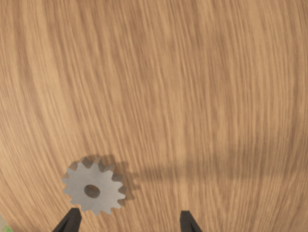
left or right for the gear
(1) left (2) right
(1)
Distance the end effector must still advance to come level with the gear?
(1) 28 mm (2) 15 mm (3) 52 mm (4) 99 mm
(1)
